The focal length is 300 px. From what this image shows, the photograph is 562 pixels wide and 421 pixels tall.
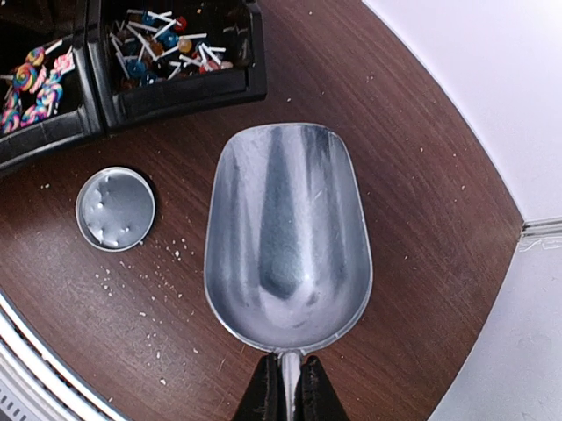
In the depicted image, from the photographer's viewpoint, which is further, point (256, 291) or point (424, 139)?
point (424, 139)

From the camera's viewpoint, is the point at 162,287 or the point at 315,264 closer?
the point at 315,264

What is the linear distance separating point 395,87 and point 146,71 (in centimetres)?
37.3

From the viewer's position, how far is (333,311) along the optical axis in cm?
10.0

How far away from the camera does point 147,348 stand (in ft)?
0.881

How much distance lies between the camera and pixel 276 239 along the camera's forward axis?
12.0 centimetres

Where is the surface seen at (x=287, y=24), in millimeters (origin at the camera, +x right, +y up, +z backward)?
(3, 274, -385)

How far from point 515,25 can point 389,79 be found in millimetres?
245

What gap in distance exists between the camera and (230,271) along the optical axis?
0.352 ft

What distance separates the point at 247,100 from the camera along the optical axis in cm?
20.9

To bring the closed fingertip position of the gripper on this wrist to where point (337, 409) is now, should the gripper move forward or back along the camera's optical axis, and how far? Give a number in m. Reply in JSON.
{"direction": "back", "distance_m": 0.032}

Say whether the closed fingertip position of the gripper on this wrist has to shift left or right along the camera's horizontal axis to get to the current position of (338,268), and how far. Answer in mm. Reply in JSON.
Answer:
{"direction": "right", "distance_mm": 19}

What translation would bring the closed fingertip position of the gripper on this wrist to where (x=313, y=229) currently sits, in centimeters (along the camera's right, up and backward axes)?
(1.0, 4.6, -2.9)

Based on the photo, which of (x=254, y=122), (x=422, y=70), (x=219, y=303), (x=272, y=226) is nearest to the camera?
(x=219, y=303)

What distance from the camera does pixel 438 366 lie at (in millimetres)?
391

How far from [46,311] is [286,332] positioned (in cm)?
30.1

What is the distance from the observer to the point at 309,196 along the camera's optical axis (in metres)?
0.126

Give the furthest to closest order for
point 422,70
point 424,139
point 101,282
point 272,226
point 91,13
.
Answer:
point 422,70
point 424,139
point 101,282
point 91,13
point 272,226

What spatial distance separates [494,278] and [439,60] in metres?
0.427

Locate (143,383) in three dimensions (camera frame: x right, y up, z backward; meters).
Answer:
(-0.154, -0.190, -0.259)

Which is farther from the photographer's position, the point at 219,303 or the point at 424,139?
the point at 424,139

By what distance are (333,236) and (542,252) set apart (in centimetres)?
68.7

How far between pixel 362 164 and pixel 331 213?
0.286m

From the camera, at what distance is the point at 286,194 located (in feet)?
0.418

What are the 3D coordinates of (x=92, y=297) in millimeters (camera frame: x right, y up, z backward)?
(-202, -93, -257)

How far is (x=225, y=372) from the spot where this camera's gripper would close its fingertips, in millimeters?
246

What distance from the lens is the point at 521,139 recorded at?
0.441 metres
